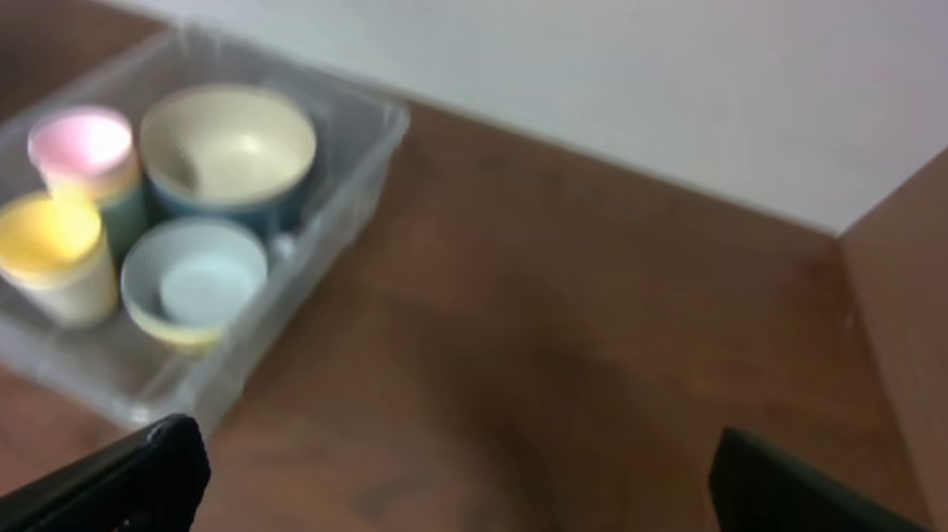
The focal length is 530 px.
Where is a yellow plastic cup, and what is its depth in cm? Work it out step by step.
Location: (48, 250)
Edge pixels: (33, 195), (66, 325)
Span in the image = sqrt((66 - 33)^2 + (325 - 195)^2) = 134 px
Actual span: about 11.5 cm
Distance from the camera = focal length * actual span / span in the image = 530 * 11.5 / 134 = 45.5 cm
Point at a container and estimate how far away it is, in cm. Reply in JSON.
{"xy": [141, 381], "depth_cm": 47.2}
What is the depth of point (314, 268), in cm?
54.5
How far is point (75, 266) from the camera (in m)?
0.411
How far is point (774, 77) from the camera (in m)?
0.657
